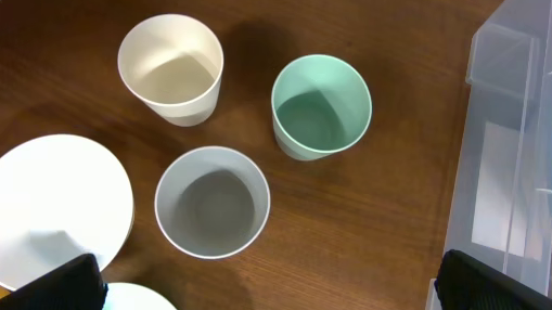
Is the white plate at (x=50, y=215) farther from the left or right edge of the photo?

right

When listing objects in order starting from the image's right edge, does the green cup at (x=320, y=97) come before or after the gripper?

before

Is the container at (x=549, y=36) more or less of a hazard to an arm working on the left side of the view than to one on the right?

less

